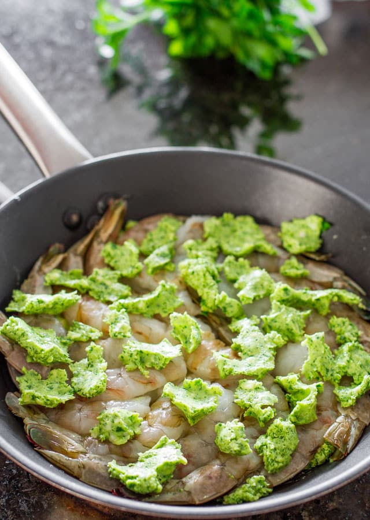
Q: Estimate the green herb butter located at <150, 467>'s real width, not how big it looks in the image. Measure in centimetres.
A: Around 2.4 centimetres, I'd say.
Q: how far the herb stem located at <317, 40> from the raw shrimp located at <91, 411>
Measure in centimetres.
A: About 57.2 centimetres.
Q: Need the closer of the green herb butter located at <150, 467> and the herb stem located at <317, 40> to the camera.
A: The closer one is the green herb butter.
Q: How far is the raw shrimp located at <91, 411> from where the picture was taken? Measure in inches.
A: Its depth is about 22.1 inches.
